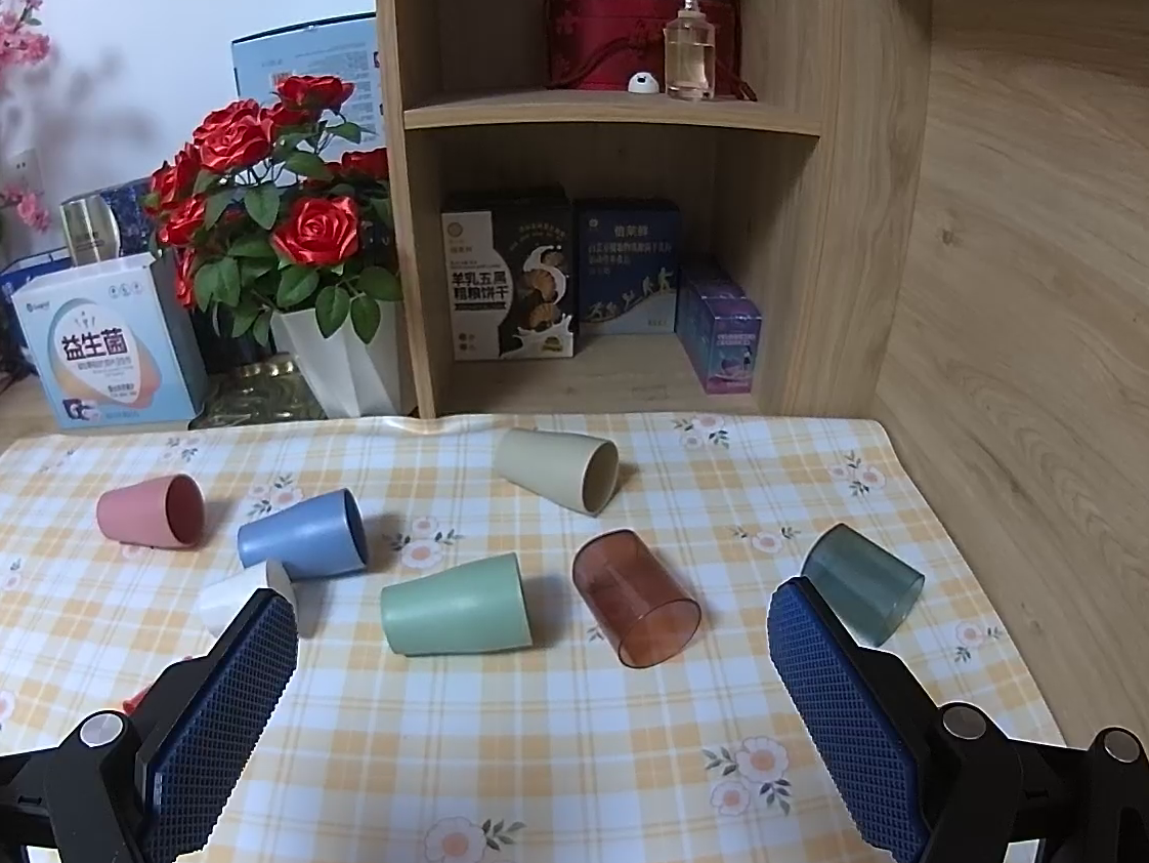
- Viewed from the camera, which direction does the pink cup seen at x=164, y=512 move if it trades places with the green cup seen at x=465, y=609: right or left?
- Right
- To slide the green cup seen at x=465, y=609 until it touches the red cup seen at x=641, y=609, which way, right or left, must the green cup seen at x=465, y=609 be pushed as seen in the image?
- Right
- If something struck the pink cup seen at x=164, y=512 on its right as seen in the photo, would the pink cup seen at x=164, y=512 move toward the middle or the edge of the frame?
- The edge
